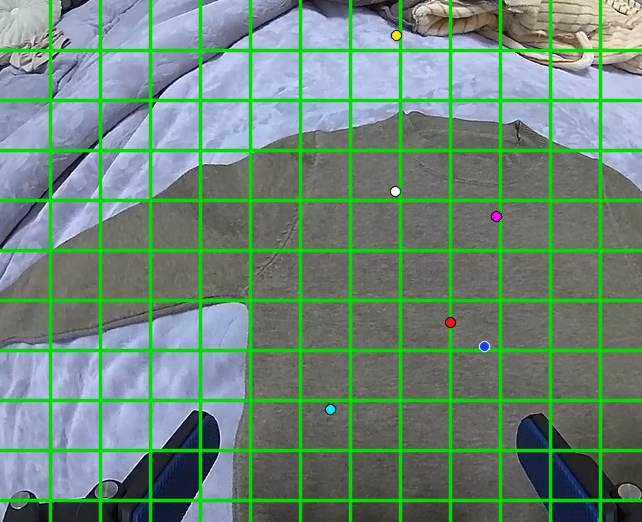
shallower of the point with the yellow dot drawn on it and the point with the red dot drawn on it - the point with the red dot drawn on it
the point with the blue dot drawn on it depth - 10 inches
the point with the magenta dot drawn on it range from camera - 12 inches
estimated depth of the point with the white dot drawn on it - 13 inches
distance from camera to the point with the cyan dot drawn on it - 10 inches
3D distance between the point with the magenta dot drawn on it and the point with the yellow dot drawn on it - 13 inches
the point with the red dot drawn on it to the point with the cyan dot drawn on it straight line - 5 inches
